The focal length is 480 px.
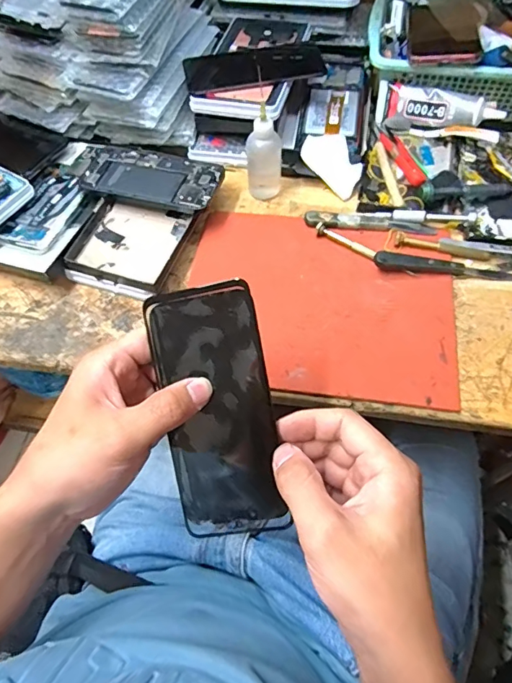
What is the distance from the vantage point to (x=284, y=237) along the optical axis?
1.616 feet

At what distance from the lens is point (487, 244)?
464 mm

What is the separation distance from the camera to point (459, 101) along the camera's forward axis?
518 millimetres

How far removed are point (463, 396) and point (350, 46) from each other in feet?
1.52

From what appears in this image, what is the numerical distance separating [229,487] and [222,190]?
349 mm

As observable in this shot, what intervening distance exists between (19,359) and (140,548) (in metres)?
0.22

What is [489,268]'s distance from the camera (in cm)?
46.4

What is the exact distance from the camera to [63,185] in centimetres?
52.4

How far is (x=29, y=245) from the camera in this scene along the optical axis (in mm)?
478

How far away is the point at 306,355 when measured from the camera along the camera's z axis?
1.405 feet

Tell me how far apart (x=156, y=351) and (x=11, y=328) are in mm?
237

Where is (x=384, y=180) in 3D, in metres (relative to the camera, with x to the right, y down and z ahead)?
(0.141, -0.176, 0.524)

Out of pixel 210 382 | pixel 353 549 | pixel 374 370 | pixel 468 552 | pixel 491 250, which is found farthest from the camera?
pixel 468 552

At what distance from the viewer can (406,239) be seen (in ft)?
1.56

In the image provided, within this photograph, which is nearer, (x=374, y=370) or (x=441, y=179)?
(x=374, y=370)

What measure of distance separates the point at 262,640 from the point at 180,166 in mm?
446

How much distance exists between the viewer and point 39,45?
19.70 inches

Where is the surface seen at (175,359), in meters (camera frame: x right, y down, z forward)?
(-0.051, 0.012, 0.304)

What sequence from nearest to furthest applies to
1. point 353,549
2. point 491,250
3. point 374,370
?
point 353,549
point 374,370
point 491,250

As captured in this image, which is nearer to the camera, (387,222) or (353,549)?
(353,549)

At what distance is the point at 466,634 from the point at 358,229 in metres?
0.43

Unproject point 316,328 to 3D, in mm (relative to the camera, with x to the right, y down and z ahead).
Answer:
(56, -12, 439)
